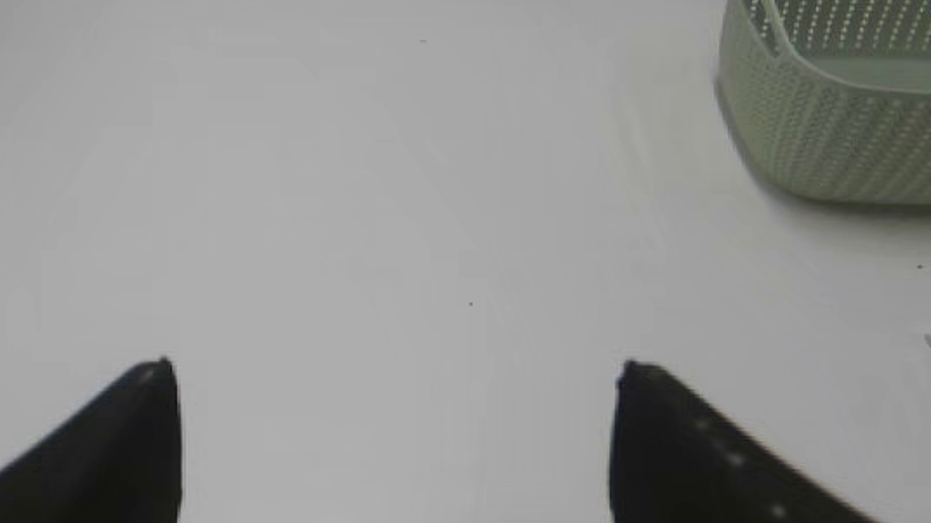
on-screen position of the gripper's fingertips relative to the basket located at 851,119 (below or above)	below
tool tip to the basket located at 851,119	378 mm
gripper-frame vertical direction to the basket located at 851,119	down
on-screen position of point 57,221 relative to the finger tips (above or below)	above
